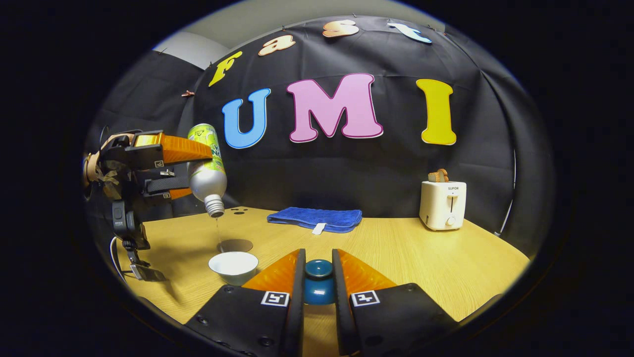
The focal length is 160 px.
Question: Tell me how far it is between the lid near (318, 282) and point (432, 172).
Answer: 58.5 cm.

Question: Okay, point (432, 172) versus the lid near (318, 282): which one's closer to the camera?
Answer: The lid near (318, 282).

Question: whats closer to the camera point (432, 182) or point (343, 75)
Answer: Point (432, 182).

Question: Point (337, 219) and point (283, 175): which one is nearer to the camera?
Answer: Point (337, 219).

